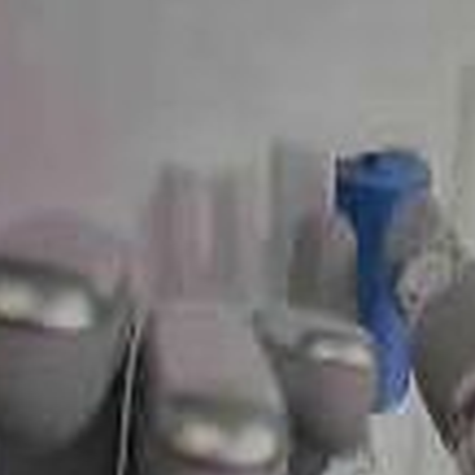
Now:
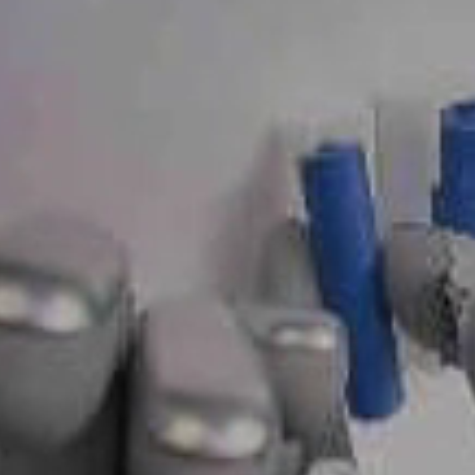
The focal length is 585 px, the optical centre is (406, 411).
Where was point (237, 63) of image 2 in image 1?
[146, 103]
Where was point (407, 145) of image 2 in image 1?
[304, 194]
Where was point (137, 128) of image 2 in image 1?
[43, 161]
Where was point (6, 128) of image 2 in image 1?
out of view
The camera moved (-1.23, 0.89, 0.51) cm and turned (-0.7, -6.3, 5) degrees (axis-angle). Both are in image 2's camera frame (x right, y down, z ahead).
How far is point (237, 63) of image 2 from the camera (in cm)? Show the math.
In image 1: (146, 103)
Lens distortion: too large to triangulate
Depth ≈ 11.3 cm
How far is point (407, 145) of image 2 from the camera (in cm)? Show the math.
In image 1: (304, 194)
Lens distortion: too large to triangulate
Depth ≈ 15.7 cm
